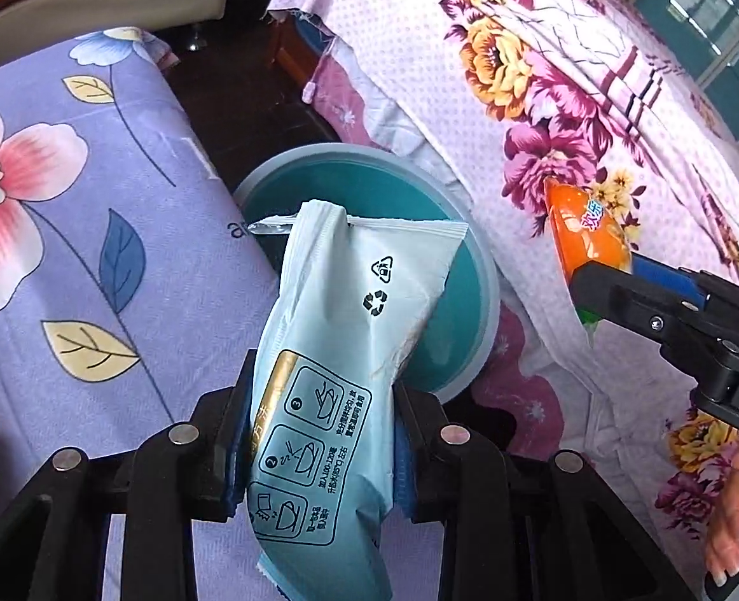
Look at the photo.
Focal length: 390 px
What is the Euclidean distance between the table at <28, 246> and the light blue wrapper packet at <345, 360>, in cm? 19 centimeters
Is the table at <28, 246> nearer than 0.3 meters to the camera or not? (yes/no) yes
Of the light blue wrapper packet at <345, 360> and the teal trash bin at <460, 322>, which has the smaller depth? the light blue wrapper packet
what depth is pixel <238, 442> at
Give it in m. 0.08 meters
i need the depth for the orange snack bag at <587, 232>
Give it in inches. 5 inches
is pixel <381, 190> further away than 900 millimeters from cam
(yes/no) no
